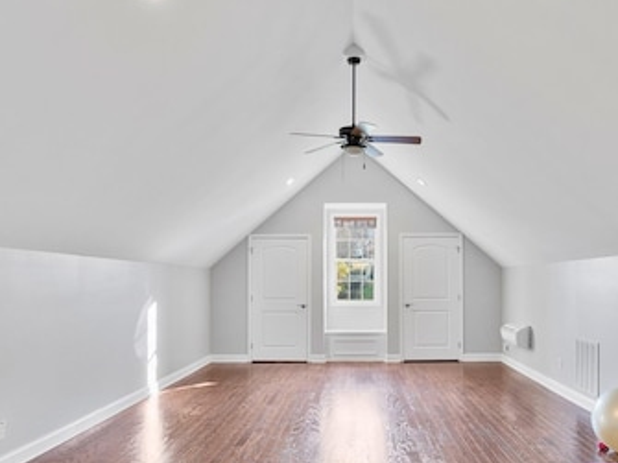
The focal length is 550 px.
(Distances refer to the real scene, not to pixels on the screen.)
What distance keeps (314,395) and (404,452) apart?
227 centimetres

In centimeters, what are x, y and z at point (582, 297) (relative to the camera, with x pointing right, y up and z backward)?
(282, -69, -541)

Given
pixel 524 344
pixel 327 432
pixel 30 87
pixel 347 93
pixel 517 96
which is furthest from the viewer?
pixel 524 344

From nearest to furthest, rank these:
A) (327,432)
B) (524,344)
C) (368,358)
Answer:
(327,432) → (524,344) → (368,358)

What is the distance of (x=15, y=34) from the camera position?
7.70 ft

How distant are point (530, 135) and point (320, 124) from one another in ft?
9.54

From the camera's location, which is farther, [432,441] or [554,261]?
[554,261]

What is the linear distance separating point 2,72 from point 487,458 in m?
3.58

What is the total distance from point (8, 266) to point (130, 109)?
1406mm

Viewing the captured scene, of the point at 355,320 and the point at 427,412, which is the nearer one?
the point at 427,412

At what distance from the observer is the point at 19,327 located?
153 inches

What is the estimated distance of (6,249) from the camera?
382 cm

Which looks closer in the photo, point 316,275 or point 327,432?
point 327,432

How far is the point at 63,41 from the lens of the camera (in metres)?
2.58

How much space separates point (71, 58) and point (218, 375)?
220 inches

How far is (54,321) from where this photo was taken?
4.33m

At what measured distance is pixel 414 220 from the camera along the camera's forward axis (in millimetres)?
8680

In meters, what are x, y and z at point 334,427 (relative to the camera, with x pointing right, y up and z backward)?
(0.24, -1.72, -4.68)

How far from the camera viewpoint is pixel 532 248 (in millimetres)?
6302

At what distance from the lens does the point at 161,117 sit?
12.2ft

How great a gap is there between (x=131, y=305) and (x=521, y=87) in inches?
171

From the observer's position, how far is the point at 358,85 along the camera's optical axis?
5.63m

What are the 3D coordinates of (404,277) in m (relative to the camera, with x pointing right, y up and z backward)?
(1.55, -0.75, -8.63)
